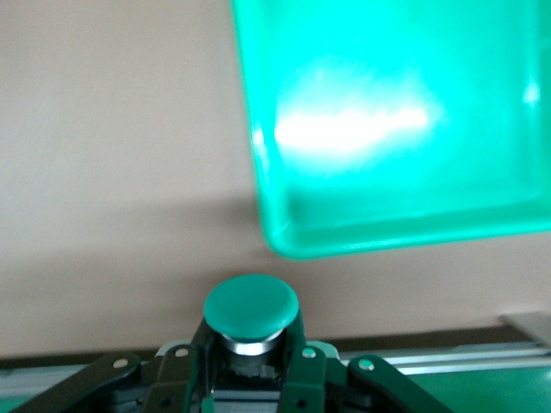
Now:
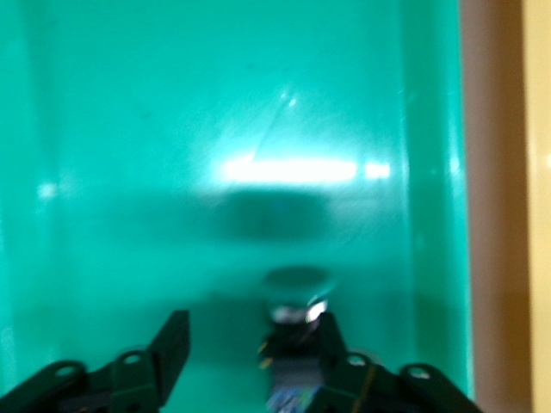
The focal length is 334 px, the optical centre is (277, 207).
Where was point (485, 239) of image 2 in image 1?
out of view
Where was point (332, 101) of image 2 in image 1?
out of view
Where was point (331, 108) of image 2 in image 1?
out of view
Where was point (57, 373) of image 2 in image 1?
on the gripper
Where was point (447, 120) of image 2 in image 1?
out of view
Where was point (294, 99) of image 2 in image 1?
out of view
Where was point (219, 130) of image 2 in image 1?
out of view
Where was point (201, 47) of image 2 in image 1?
out of view
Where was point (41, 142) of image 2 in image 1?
[261, 0]
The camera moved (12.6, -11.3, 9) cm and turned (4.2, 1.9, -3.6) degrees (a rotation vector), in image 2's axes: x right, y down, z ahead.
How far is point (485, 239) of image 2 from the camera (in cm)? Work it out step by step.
In image 1: out of view, so can't triangulate
Estimated depth ≈ 18.5 cm
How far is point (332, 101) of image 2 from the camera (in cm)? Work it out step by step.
In image 1: out of view, so can't triangulate
Estimated depth ≈ 18.7 cm
